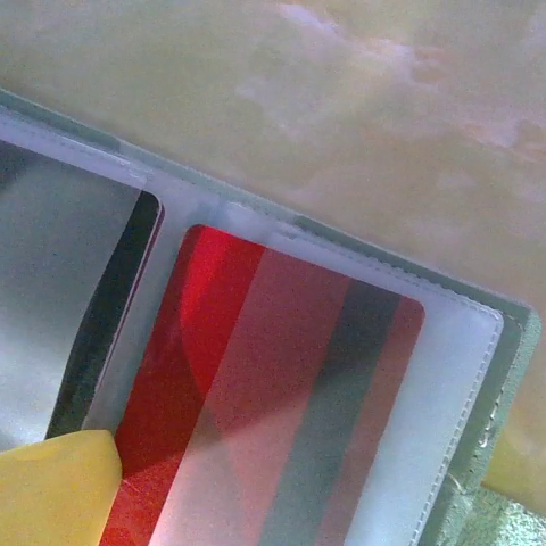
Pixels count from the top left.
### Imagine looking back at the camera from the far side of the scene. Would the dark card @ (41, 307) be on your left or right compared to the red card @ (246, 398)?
right

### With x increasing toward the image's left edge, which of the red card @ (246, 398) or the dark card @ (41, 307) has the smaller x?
the red card

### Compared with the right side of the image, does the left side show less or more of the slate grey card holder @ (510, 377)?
less

